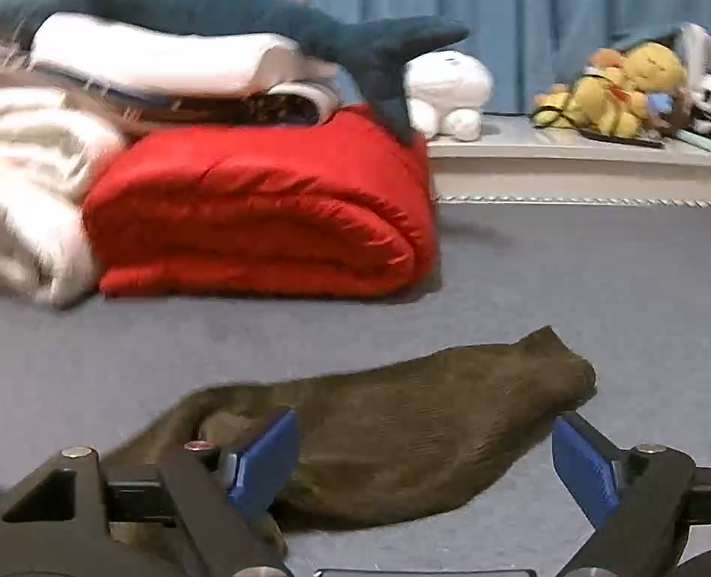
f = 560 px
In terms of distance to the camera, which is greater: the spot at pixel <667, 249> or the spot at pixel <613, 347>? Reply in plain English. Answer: The farther one is the spot at pixel <667, 249>.
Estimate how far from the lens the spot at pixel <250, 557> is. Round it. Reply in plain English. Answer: Somewhere near 0.06 m.
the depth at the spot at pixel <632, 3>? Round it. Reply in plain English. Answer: It's roughly 1.63 m from the lens.
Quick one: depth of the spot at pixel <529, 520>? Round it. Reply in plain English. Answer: About 0.43 m from the camera.
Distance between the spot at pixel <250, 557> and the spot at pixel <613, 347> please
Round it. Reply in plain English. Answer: The distance is about 0.71 m.
